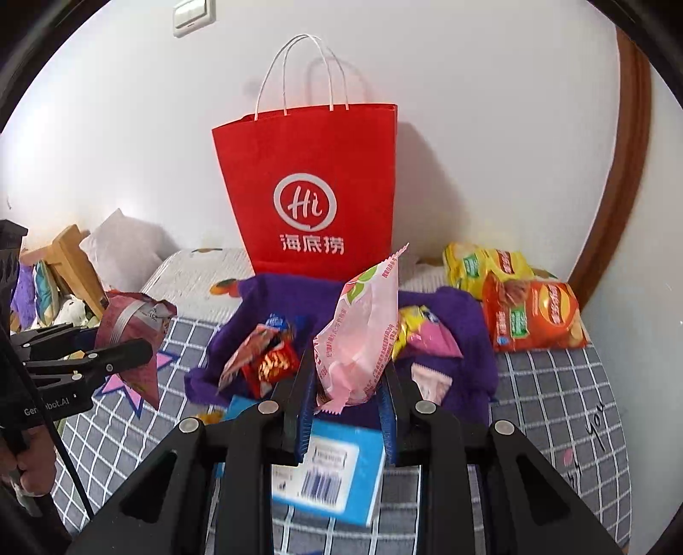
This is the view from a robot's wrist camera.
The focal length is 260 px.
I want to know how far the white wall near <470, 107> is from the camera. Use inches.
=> Approximately 11.5in.
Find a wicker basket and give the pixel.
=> I can't see the wicker basket here.
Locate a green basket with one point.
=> The camera can't see the green basket from here.
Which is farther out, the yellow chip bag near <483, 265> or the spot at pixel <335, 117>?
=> My answer is the yellow chip bag near <483, 265>.
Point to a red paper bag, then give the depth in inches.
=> <312, 188>, 11.8in
